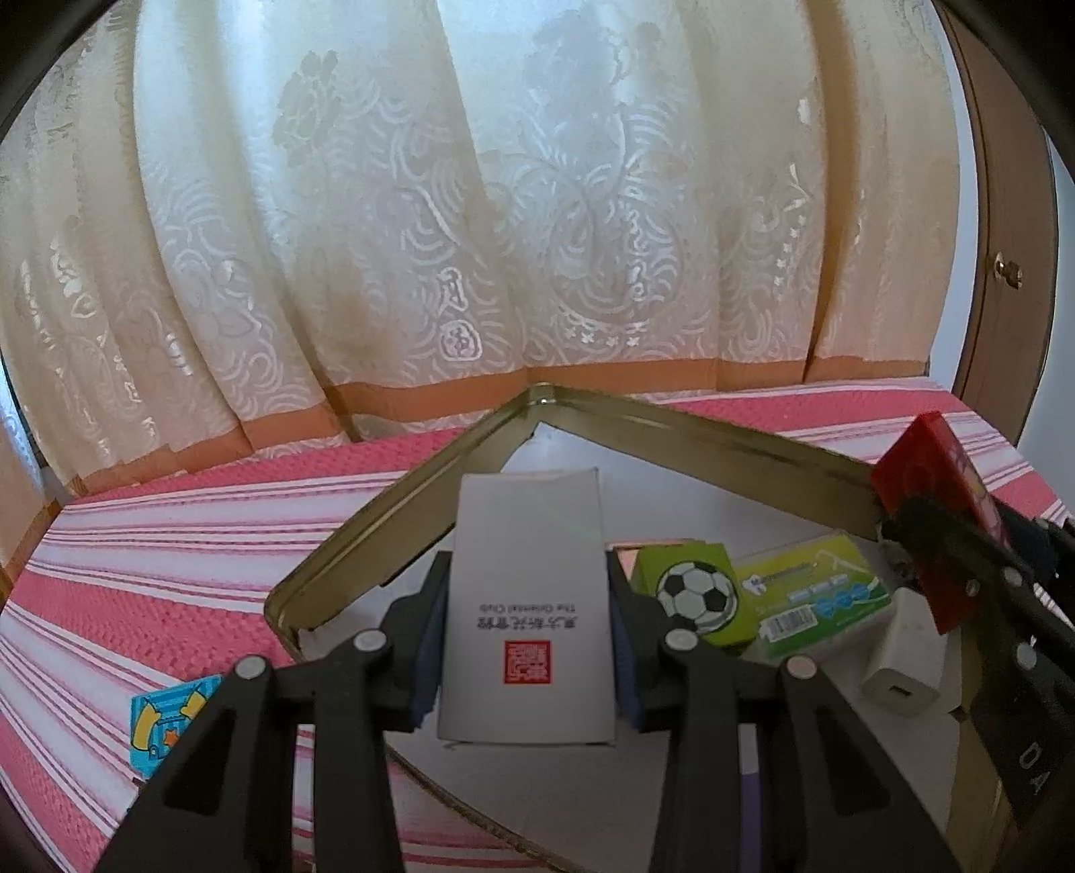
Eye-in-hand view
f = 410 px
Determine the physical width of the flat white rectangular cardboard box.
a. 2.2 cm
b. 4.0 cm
b
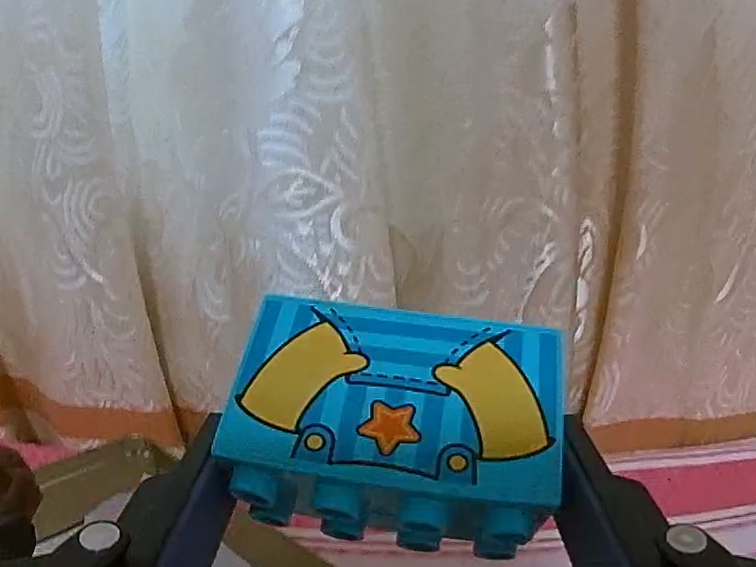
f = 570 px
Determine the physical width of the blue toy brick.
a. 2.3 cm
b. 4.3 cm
b
